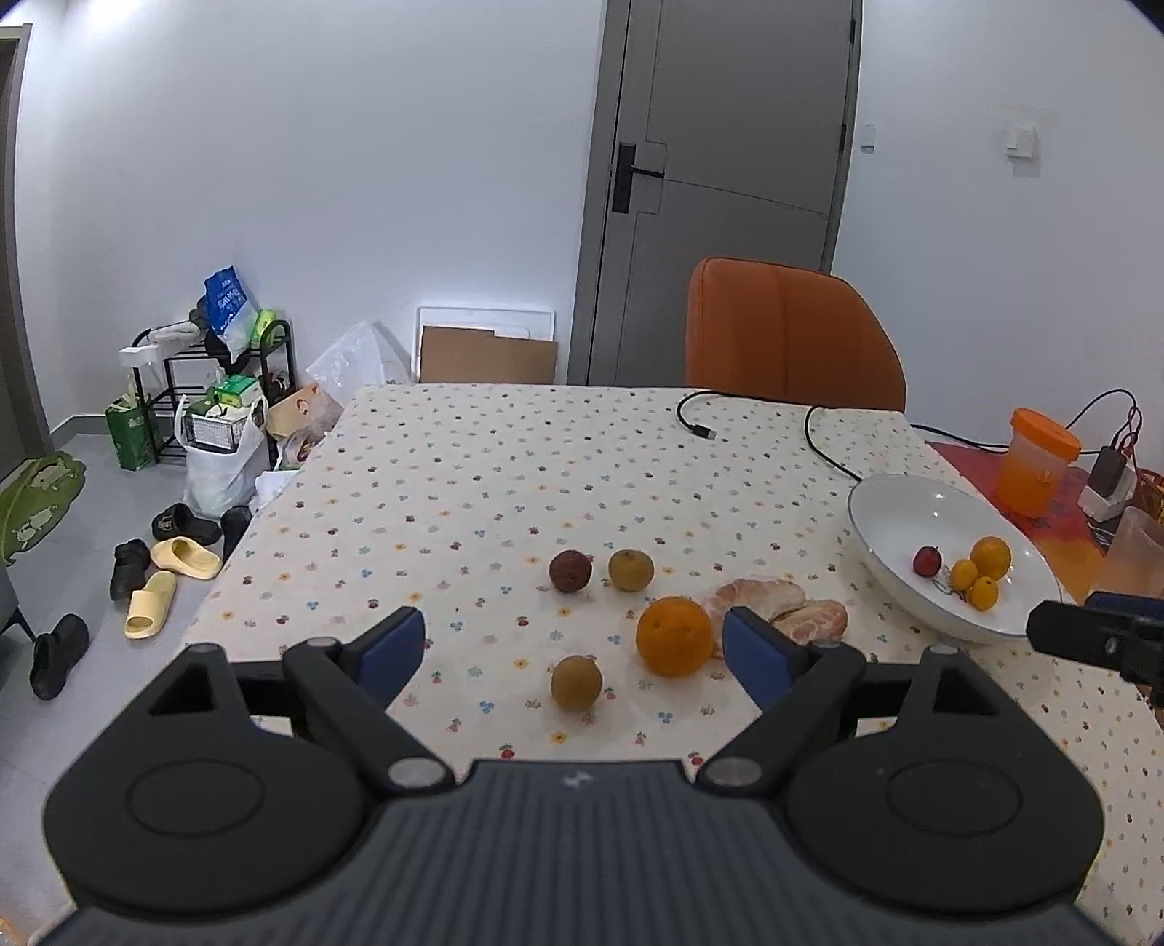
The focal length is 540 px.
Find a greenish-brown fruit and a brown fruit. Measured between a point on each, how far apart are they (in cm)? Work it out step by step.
Greenish-brown fruit: at (630, 570), depth ≈ 32.5 cm
Brown fruit: at (577, 681), depth ≈ 24.8 cm
Gap across the image ≈ 5.3 cm
Depth gap = 32.5 - 24.8 = 7.7 cm
Distance = √(gap across the image² + depth gap²) = √(5.3² + 7.7²) = 9.3 cm
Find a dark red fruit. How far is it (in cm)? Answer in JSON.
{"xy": [569, 570], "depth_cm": 32.0}
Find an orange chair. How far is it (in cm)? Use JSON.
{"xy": [794, 335], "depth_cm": 80.0}
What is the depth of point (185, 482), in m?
1.604
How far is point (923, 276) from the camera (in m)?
1.204
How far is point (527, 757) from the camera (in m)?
0.228
